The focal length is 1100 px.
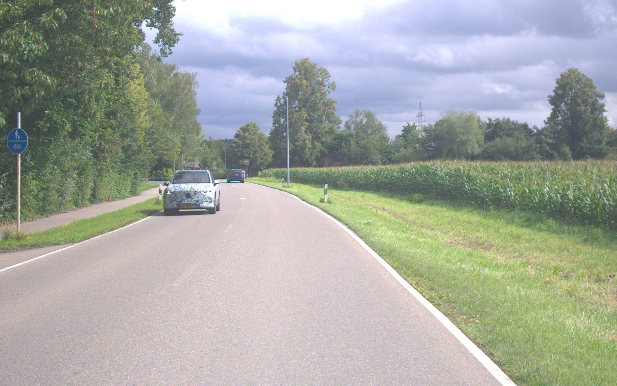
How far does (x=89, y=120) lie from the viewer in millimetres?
43655

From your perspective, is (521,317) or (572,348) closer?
(572,348)

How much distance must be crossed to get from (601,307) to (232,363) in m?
6.14

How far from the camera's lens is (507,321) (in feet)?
36.6

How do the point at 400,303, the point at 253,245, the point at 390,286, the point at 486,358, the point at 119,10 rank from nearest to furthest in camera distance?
the point at 486,358 → the point at 400,303 → the point at 390,286 → the point at 253,245 → the point at 119,10

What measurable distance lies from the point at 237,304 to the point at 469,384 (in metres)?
5.08

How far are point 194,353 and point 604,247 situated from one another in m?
17.5

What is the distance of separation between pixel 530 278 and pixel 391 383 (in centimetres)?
883

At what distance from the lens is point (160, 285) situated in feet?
48.0

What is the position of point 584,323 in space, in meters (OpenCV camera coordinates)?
(2.85, 1.37, 11.29)

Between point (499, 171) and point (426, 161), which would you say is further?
point (426, 161)

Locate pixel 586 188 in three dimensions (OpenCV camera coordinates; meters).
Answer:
(8.25, -0.02, 32.45)

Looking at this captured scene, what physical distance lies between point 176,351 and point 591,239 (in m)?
19.1

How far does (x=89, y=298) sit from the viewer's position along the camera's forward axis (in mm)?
13231

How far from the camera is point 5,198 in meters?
38.7

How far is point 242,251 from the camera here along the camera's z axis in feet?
68.9

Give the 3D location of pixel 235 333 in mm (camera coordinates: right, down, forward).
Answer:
(-663, 1337, 10281)

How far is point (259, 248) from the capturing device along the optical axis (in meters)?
21.7

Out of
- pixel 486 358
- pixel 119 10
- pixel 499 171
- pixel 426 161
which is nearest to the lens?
pixel 486 358

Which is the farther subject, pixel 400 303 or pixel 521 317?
pixel 400 303

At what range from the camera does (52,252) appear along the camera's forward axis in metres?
22.1

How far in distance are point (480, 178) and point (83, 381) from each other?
137 ft

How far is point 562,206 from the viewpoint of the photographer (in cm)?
3501
